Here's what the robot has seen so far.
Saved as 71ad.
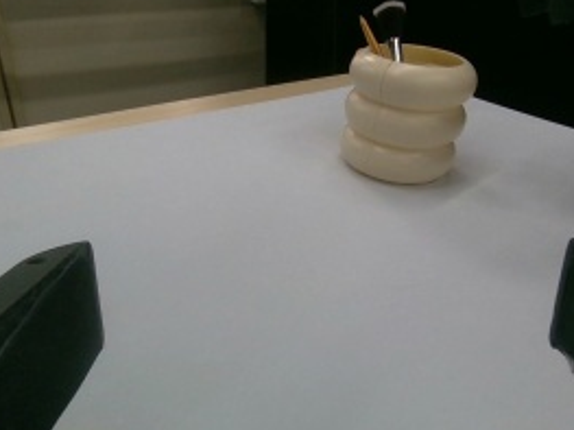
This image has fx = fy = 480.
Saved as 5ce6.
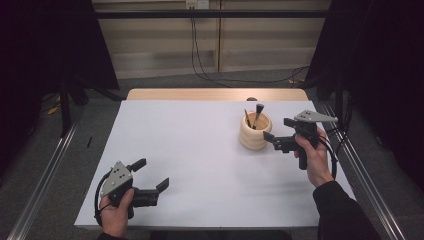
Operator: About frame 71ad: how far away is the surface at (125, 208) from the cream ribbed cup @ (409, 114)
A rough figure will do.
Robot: That's roughly 227 mm.
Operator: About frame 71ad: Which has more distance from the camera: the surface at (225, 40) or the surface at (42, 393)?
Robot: The surface at (225, 40).
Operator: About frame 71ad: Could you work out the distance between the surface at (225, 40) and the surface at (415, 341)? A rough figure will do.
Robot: ~1720 mm
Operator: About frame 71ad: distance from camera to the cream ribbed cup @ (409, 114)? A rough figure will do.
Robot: The cream ribbed cup @ (409, 114) sits about 374 mm away.
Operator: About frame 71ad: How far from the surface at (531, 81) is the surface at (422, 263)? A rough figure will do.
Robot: 936 mm or so.
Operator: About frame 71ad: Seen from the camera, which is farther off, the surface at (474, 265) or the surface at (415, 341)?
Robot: The surface at (474, 265) is deeper.
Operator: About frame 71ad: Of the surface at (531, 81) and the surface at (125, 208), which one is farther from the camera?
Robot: The surface at (531, 81) is the more distant one.
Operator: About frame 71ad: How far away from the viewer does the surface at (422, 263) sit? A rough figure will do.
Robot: Approximately 311 mm.
